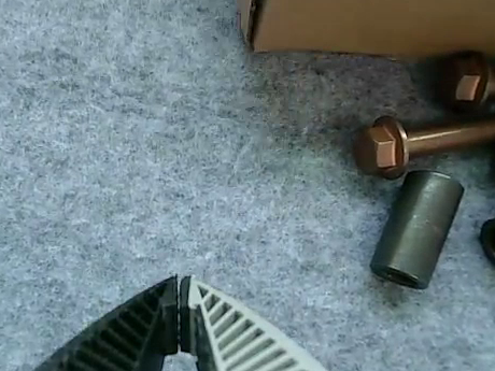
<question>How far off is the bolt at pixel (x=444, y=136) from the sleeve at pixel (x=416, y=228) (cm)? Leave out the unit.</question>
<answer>3.2</answer>
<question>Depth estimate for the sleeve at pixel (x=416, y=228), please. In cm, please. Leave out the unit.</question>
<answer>14.0</answer>
